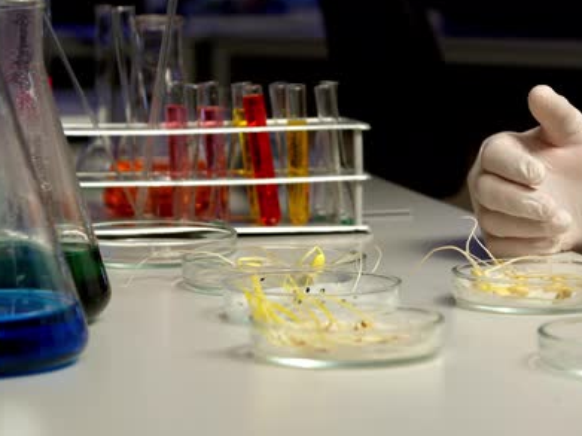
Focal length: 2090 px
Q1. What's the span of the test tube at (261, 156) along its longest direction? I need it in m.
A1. 0.09

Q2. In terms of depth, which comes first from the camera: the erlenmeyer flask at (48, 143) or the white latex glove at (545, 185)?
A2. erlenmeyer flask

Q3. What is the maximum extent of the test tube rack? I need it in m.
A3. 0.19

